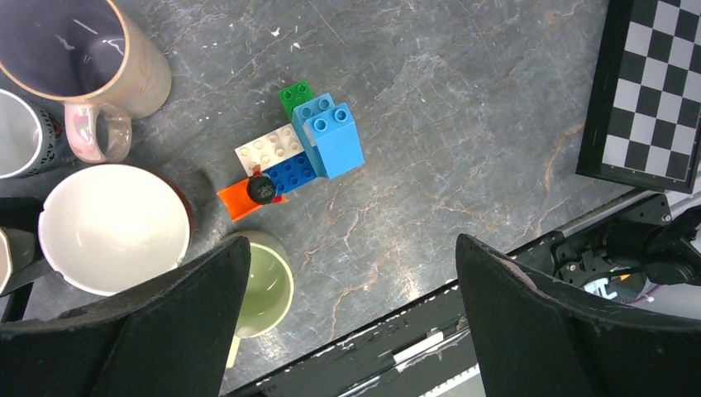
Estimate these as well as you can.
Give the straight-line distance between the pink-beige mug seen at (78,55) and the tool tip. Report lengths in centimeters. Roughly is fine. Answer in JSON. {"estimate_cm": 35}
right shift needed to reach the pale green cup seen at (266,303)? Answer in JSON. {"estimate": false}
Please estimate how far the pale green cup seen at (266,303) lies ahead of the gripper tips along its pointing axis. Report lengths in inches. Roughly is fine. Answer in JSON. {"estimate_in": 3}
